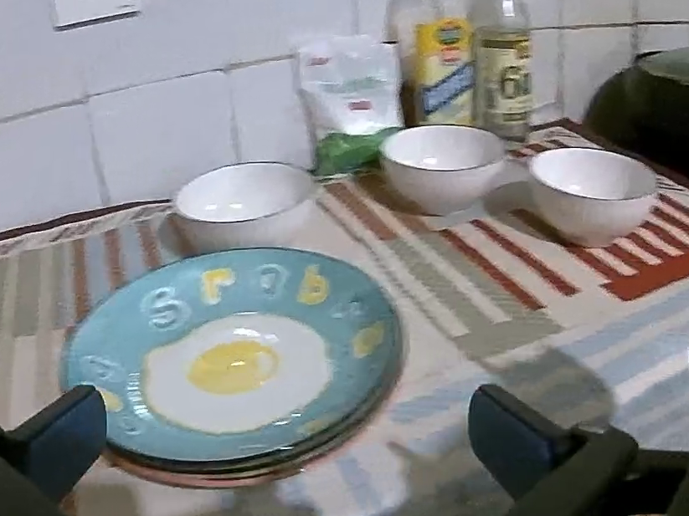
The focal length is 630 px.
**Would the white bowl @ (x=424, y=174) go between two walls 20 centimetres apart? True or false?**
true

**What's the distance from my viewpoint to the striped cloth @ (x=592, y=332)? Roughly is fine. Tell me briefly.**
Around 40 centimetres.

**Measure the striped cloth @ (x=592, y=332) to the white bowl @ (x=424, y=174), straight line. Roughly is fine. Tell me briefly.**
~20 centimetres

